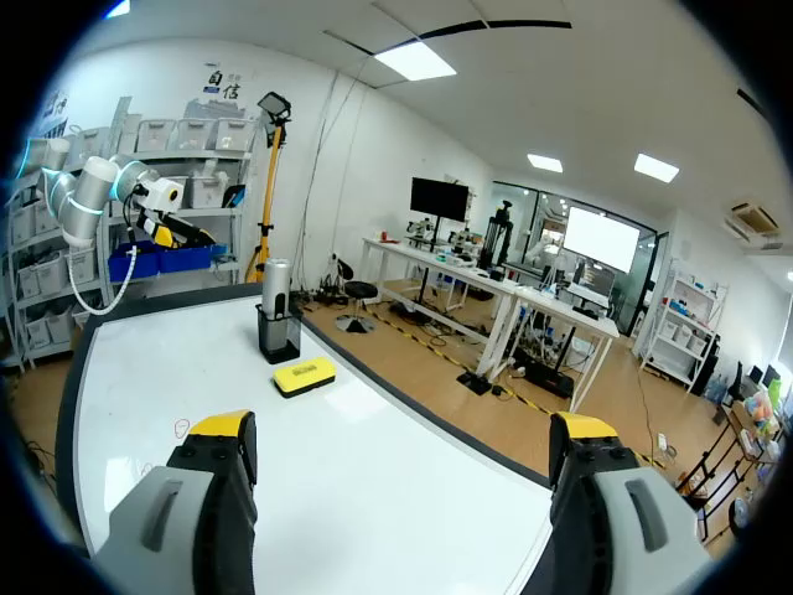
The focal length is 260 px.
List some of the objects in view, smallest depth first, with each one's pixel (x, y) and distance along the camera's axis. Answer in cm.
- yellow whiteboard eraser: [295, 379], 39.5 cm
- silver cylinder: [276, 272], 41.4 cm
- white storage bin: [233, 134], 118.9 cm
- white desk: [605, 330], 126.7 cm
- large white screen: [610, 242], 147.3 cm
- black stool: [356, 290], 217.4 cm
- black monitor: [449, 201], 235.2 cm
- ceiling light panel: [540, 161], 365.6 cm

